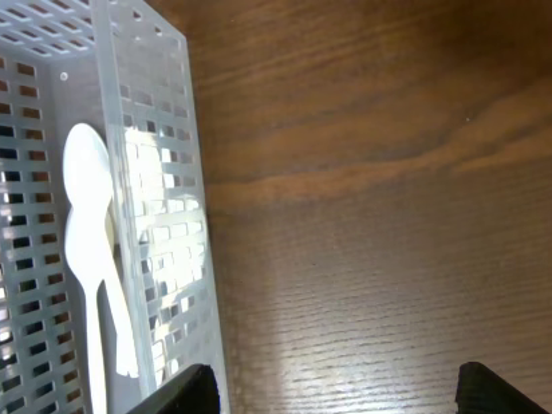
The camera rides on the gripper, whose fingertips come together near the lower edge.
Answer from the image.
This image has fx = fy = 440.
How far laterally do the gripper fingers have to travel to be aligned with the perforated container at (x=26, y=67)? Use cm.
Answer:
left by 20.0
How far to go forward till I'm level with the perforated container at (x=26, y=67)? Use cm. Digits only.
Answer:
22.9
